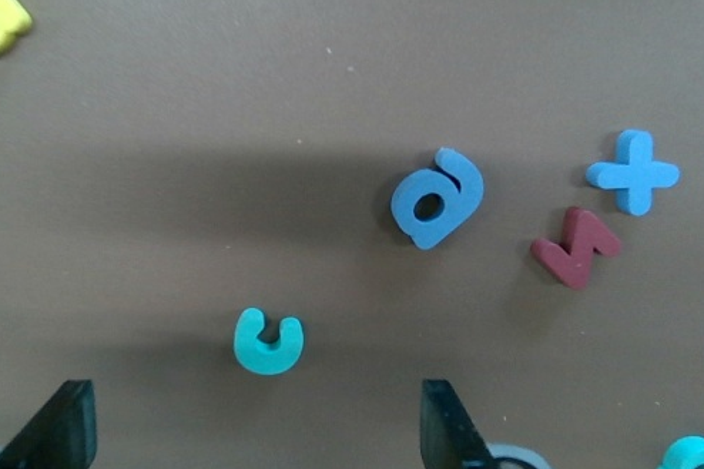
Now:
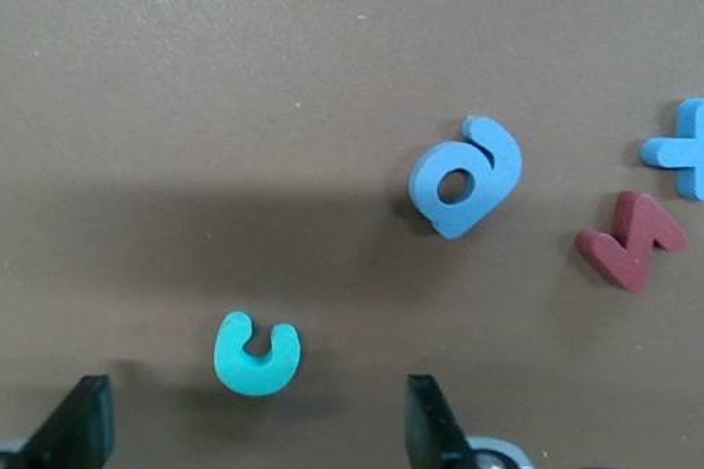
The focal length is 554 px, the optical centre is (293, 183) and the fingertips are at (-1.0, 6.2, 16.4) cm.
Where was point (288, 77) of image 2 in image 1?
[291, 119]
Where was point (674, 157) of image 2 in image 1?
[612, 180]
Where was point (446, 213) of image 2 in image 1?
[421, 228]
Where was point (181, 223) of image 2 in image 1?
[205, 238]
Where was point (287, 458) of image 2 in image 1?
[293, 423]
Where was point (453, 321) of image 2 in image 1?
[429, 314]
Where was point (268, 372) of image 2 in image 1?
[278, 356]
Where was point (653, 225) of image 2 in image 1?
[593, 236]
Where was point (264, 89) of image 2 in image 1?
[271, 128]
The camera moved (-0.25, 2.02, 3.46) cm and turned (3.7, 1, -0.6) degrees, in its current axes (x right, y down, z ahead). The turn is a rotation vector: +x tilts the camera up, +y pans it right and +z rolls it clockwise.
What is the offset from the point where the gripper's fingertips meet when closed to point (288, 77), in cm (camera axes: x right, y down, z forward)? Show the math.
Match in image 1: (291, 119)
Lens distortion: small
Corrected for the turn = (291, 119) rotated by (-3.7, -1, 0.6) degrees = (282, 155)
Shift in y = 155 - 77 = 78 px
Pixels from centre = 155 - 183 = -28 px
Depth = (focal length × move down - pixels from centre × move ahead) / shift = (554 × 2.02 - (-28) × 3.46) / 78 = (1119.08 - (-96.88)) / 78 = 1215.96 / 78 = 15.6 cm
Right of the camera = (x - centre x) × depth / focal length = (288 - 293) × 15.6 / 554 = -0.1 cm
Down from the camera = (y - centre y) × depth / focal length = (77 - 183) × 15.6 / 554 = -3.0 cm
From the fingertips = (right, down, depth) - fingertips = (-0.1, -3.0, 15.6) - (-1.0, 6.2, 16.4) = (0.9, -9.2, -0.8) cm
Between the fingers? no
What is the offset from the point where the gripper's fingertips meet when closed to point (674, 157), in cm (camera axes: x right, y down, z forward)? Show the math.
Match in image 1: (612, 180)
Lens distortion: small
Corrected for the turn = (612, 180) rotated by (-3.7, -1, 0.6) degrees = (600, 219)
Shift in x = 600 - 674 = -74 px
Pixels from centre = 600 - 293 = 307 px
Depth = (focal length × move right - pixels from centre × move ahead) / shift = (554 × (-0.25) - 307 × 3.46) / (-74) = (-138.5 - 1062.22) / (-74) = -1200.72 / (-74) = 16.2 cm
Right of the camera ≈ 11.3 cm
Down from the camera ≈ -0.8 cm
From the fingertips = (right, down, depth) - fingertips = (11.3, -0.8, 16.2) - (-1.0, 6.2, 16.4) = (12.3, -7.0, -0.2) cm
Between the fingers? no
